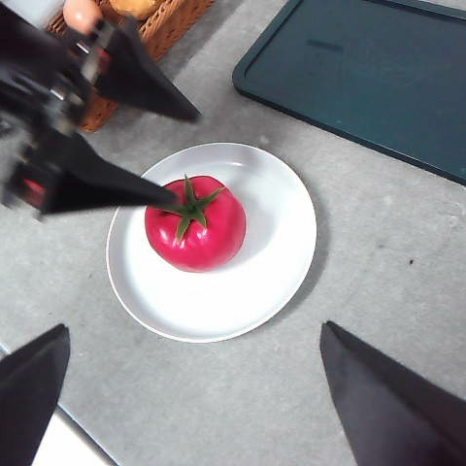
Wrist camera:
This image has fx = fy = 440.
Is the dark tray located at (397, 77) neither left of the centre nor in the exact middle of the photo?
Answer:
yes
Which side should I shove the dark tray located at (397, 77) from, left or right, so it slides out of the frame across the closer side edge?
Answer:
left
